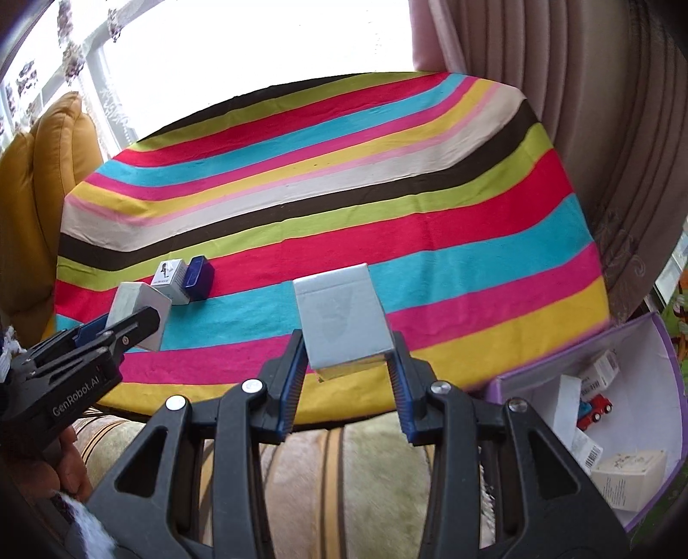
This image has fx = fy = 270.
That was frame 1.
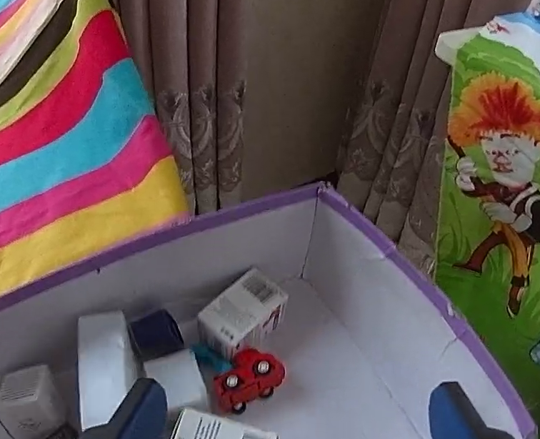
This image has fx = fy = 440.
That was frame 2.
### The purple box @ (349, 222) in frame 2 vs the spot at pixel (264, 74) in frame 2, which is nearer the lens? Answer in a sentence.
Between the purple box @ (349, 222) in frame 2 and the spot at pixel (264, 74) in frame 2, the one closer to the camera is the purple box @ (349, 222) in frame 2.

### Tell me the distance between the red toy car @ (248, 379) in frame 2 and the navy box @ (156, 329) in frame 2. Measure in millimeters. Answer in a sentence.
The Euclidean distance from the red toy car @ (248, 379) in frame 2 to the navy box @ (156, 329) in frame 2 measures 76 mm.

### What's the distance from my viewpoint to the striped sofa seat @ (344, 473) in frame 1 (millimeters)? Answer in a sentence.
From the lens, the striped sofa seat @ (344, 473) in frame 1 is about 120 mm away.

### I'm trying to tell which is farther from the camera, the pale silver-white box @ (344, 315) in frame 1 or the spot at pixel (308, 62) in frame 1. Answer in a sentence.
Comparing the pale silver-white box @ (344, 315) in frame 1 with the spot at pixel (308, 62) in frame 1, the object at greater depth is the spot at pixel (308, 62) in frame 1.

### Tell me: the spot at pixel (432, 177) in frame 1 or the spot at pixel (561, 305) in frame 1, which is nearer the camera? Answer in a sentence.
Measured from the camera, the closer of the spot at pixel (432, 177) in frame 1 and the spot at pixel (561, 305) in frame 1 is the spot at pixel (561, 305) in frame 1.

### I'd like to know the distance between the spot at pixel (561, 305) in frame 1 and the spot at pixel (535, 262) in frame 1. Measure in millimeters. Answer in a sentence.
The distance separating the spot at pixel (561, 305) in frame 1 and the spot at pixel (535, 262) in frame 1 is roughly 61 mm.

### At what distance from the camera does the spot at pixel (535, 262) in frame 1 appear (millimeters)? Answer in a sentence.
Looking through the camera, the spot at pixel (535, 262) in frame 1 is about 252 mm away.

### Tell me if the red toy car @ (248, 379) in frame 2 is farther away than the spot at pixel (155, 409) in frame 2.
yes

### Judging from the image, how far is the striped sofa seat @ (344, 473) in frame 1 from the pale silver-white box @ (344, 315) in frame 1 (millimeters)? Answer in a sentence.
distance from the striped sofa seat @ (344, 473) in frame 1 to the pale silver-white box @ (344, 315) in frame 1 is roughly 104 mm

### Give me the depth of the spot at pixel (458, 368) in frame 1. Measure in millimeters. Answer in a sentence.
Seen from the camera, the spot at pixel (458, 368) in frame 1 lies at a depth of 197 mm.

